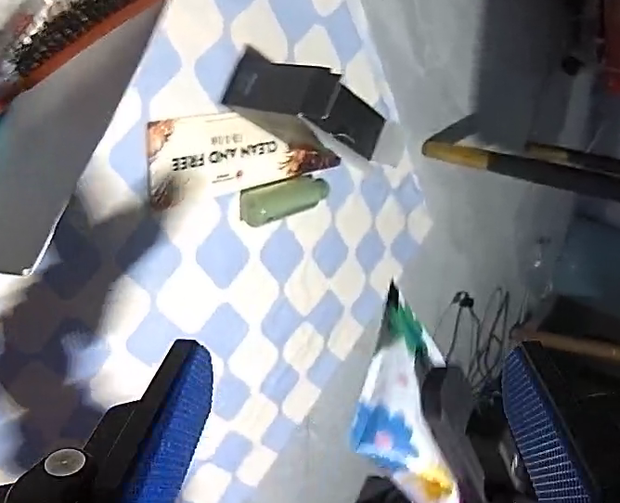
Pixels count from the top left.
- Depth check: which is nearer the camera, pixel column 125, row 279 or pixel column 587, row 139?
= pixel column 125, row 279
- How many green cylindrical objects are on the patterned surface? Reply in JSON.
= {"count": 1}
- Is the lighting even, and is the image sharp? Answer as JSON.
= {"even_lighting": false, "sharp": false}
- Say the depth of the black box at pixel column 305, row 102. (Unit: millimetres) Leave out the unit.
= 420
- Which is the more faraway one, the green tube at pixel column 284, row 201 or the spot at pixel column 101, row 9?
= green tube
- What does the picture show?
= A gripper's view of a blue-and-white diamond-patterned surface holding a dark box, a printed card or packet and a small green cylinder, with a cluttered grey area beside it.
